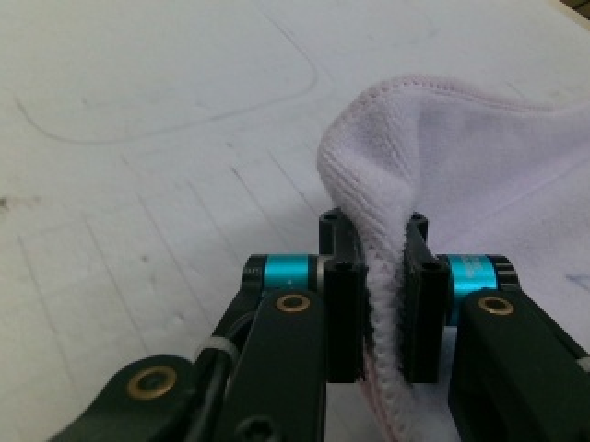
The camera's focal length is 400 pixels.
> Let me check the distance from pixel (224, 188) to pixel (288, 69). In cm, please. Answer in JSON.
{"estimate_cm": 9.7}
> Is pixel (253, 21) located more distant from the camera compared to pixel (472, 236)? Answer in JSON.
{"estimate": true}
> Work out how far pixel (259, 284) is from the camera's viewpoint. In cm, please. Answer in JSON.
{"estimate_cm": 8.2}
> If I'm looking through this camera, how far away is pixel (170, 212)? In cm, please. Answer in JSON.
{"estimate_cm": 15.7}
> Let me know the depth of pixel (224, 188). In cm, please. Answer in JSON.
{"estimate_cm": 16.9}
